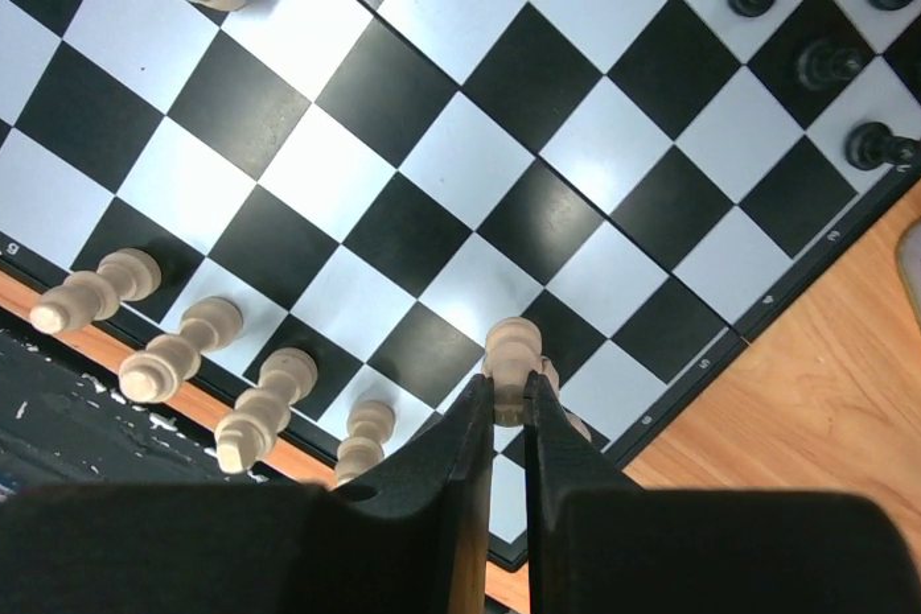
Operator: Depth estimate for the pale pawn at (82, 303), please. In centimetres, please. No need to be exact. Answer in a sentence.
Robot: From the lens, the pale pawn at (82, 303) is about 16 centimetres away.
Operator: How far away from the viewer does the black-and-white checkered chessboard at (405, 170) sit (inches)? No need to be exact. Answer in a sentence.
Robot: Relative to the camera, the black-and-white checkered chessboard at (405, 170) sits at a depth of 7 inches.
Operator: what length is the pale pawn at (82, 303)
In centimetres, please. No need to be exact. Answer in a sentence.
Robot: The maximum extent of the pale pawn at (82, 303) is roughly 4 centimetres.
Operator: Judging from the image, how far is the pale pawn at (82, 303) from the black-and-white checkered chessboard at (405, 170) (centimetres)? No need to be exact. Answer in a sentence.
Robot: Going straight from the pale pawn at (82, 303) to the black-and-white checkered chessboard at (405, 170) covers 10 centimetres.
